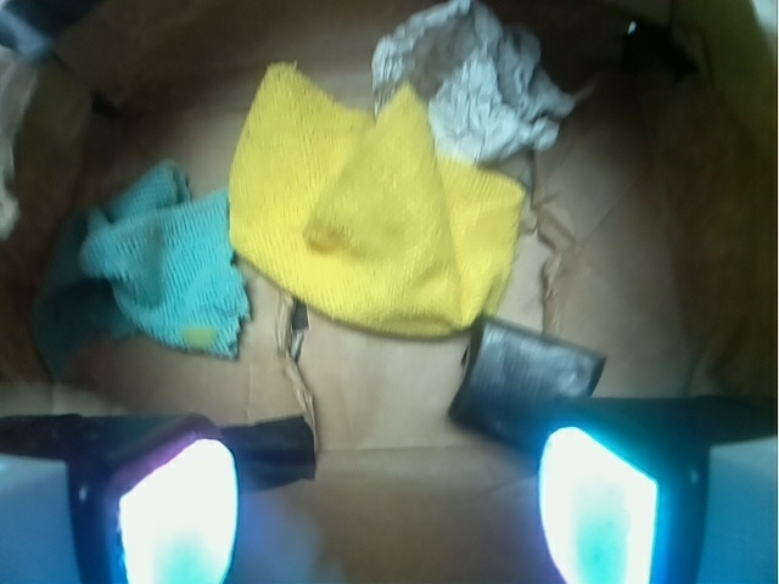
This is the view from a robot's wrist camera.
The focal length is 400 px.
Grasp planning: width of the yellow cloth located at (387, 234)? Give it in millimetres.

78 millimetres.

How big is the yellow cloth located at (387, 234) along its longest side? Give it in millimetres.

116 millimetres.

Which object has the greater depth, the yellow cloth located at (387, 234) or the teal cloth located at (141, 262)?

The teal cloth.

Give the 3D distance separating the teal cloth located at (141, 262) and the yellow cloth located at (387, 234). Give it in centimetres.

9.8 centimetres.

